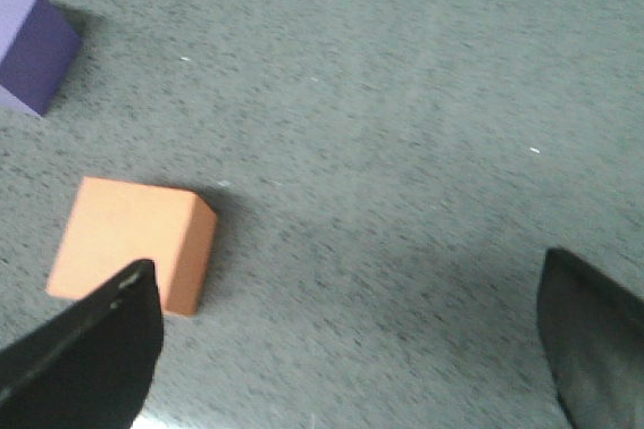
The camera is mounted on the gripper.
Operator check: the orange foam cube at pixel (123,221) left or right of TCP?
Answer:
For the orange foam cube at pixel (123,221), it's left.
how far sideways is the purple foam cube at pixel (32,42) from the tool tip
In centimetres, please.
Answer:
Best guess: 19.2 cm left.
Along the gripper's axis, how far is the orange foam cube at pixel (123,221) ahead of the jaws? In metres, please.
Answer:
Something like 0.156 m.
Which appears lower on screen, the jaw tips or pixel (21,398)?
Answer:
Pixel (21,398) is lower in the image.
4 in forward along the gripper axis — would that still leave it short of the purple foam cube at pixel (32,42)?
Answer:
Yes.
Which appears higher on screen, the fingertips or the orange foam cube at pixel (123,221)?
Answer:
In the photo, the orange foam cube at pixel (123,221) appears higher than the fingertips.
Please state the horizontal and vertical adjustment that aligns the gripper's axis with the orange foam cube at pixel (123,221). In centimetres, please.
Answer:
The alignment correction needed for the orange foam cube at pixel (123,221) in the tool frame is 11.9 cm left and 6.7 cm down.
